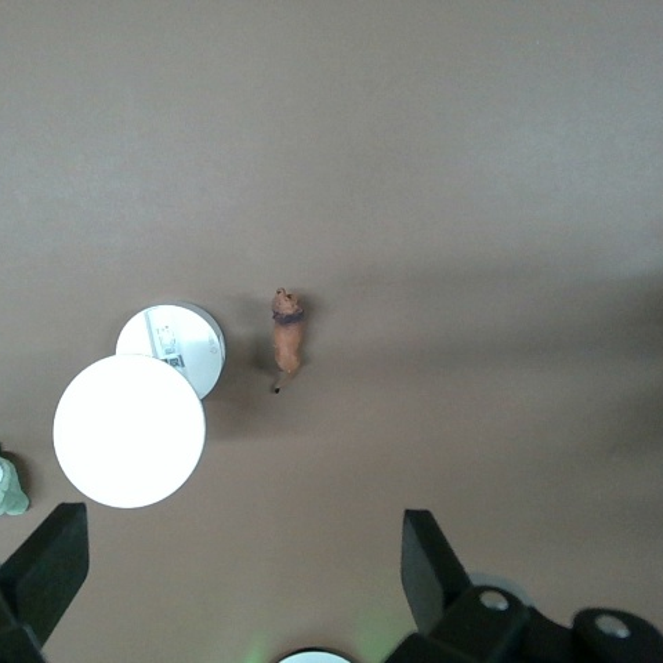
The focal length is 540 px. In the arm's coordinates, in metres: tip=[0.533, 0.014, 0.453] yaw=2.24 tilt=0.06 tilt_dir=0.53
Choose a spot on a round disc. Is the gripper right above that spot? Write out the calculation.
Round disc: at (130, 430)
Going straight down, the gripper lands at: (273, 334)
Error right in the picture ≈ -0.107 m
Error up in the picture ≈ -0.043 m
Picture right, in the arm's axes = (cos(yaw), sin(yaw)) = (cos(2.24), sin(2.24)) = (-0.620, 0.784)
Picture up, in the arm's axes = (-sin(yaw), cos(yaw)) = (-0.784, -0.620)
Move = error right × picture right + error up × picture up = -0.107 × (-0.620, 0.784) + (-0.043) × (-0.784, -0.620) = (0.100, -0.057) m
Target = tip + move = (0.533, 0.014) + (0.100, -0.057) = (0.633, -0.043) m
Length of the move = √(0.100² + (-0.057)²) = 0.115 m
Lined up (within 0.02 m)? 0.115 ≥ 0.02, so no
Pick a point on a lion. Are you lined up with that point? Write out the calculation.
Lion: at (286, 339)
Going straight down, the gripper lands at: (273, 334)
Error right in the picture ≈ 0.015 m
Error up in the picture ≈ 0.002 m
Picture right, in the arm's axes = (cos(yaw), sin(yaw)) = (cos(2.24), sin(2.24)) = (-0.620, 0.784)
Picture up, in the arm's axes = (-sin(yaw), cos(yaw)) = (-0.784, -0.620)
Move = error right × picture right + error up × picture up = 0.015 × (-0.620, 0.784) + 0.002 × (-0.784, -0.620) = (-0.011, 0.011) m
Target = tip + move = (0.533, 0.014) + (-0.011, 0.011) = (0.522, 0.025) m
Length of the move = √((-0.011)² + 0.011²) = 0.016 m
Lined up (within 0.02 m)? 0.016 < 0.02, so yes
